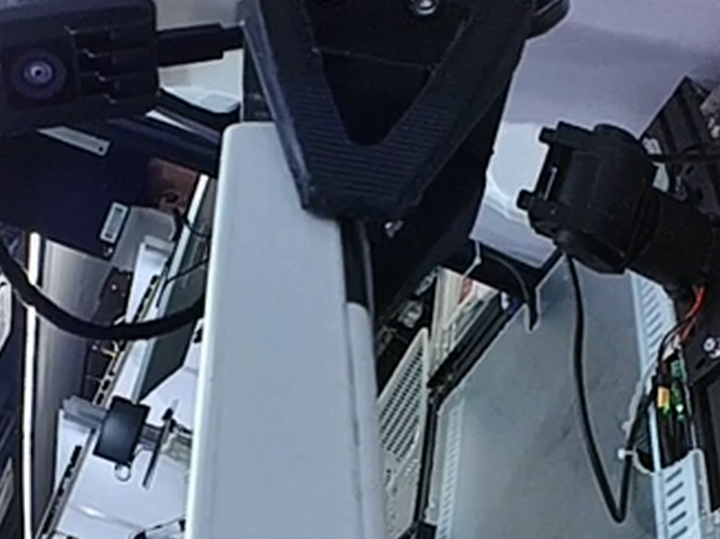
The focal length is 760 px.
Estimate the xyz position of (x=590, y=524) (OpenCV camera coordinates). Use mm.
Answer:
(178, 188, 533)

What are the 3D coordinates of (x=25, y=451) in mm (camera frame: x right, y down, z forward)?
(-2178, 1157, 4490)

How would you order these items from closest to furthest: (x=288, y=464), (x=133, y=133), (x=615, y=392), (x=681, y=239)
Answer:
(x=288, y=464), (x=681, y=239), (x=615, y=392), (x=133, y=133)

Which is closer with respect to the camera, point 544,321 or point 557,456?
point 557,456

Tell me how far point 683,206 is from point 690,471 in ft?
0.59

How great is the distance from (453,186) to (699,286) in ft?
1.26

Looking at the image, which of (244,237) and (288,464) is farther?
(244,237)

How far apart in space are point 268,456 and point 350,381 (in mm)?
17

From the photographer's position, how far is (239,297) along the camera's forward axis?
113 mm

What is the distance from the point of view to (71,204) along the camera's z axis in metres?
0.92

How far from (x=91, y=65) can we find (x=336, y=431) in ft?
0.44

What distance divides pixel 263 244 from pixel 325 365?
27 mm

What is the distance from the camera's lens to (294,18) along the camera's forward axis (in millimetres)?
149

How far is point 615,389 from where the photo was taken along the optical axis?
0.59 metres

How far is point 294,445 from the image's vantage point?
0.10 m

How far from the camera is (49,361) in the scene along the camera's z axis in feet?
14.93

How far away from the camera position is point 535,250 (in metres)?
0.82

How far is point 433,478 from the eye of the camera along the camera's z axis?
90.3 cm

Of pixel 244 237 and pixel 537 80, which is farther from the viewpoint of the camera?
pixel 537 80

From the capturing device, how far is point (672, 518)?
1.457 ft

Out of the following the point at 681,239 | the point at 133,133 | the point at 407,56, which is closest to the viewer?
the point at 407,56

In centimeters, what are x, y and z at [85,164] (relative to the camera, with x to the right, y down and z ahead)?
(-34.5, -13.9, 91.4)
